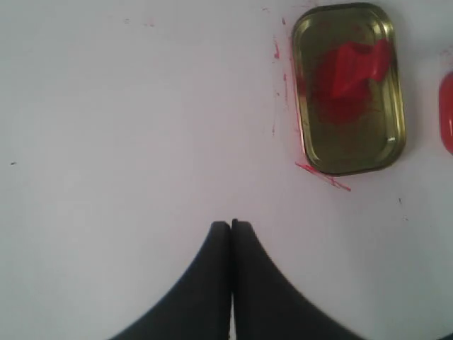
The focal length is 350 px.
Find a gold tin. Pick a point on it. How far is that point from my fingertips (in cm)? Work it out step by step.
Where the fingertips would meet: pixel (229, 246), depth ≈ 12.0 cm
Gold tin: pixel (365, 144), depth ≈ 28.7 cm
Ahead = object depth - fingertip depth = 28.7 - 12.0 = 16.7 cm
Right of the fingertips ≈ 11.3 cm
Down from the fingertips ≈ -3.9 cm
Distance = √(ahead² + right² + down²) = √(16.7² + 11.3² + (-3.9)²) = 20.5 cm
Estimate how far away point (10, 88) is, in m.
0.261
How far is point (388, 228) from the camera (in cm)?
29.1
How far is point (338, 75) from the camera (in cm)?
28.1
